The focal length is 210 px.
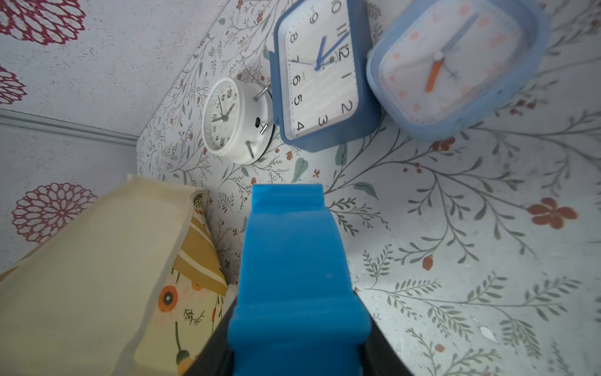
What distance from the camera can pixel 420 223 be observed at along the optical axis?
18.0 cm

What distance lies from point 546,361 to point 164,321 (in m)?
0.325

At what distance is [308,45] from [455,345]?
289 mm

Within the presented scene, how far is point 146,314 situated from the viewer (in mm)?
220

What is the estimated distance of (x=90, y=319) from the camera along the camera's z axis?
0.664ft

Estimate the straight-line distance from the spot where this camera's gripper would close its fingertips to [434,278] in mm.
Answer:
137

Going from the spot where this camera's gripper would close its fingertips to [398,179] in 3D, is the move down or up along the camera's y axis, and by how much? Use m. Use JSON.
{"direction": "up", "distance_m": 0.055}

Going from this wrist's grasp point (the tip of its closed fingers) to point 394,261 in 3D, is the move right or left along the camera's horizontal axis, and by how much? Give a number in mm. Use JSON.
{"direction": "right", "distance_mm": 88}

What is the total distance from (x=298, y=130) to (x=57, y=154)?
824mm

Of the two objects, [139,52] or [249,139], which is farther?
[139,52]

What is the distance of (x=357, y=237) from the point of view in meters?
0.215

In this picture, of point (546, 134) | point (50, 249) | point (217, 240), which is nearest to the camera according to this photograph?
point (546, 134)

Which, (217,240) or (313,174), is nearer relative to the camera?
(313,174)

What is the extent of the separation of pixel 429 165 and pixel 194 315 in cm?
30.5

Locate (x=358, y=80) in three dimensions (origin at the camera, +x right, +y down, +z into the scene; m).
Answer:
(0.055, -0.087, 0.188)

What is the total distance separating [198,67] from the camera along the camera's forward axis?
1.526ft

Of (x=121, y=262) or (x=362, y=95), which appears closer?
(x=362, y=95)

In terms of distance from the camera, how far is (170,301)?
24.6 centimetres

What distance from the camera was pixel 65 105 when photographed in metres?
0.587

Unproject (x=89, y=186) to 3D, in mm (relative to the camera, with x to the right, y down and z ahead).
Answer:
(-658, 8, 661)

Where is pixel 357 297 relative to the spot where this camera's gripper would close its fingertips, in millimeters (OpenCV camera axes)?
(21, -12, -19)

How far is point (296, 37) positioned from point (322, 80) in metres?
0.071

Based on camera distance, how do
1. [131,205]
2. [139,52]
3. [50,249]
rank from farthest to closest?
[139,52] > [131,205] > [50,249]

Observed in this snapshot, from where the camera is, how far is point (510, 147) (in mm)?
149

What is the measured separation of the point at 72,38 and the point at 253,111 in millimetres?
490

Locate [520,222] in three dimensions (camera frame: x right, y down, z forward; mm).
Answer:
(152, 25, 143)

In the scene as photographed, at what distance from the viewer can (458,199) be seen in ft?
0.543
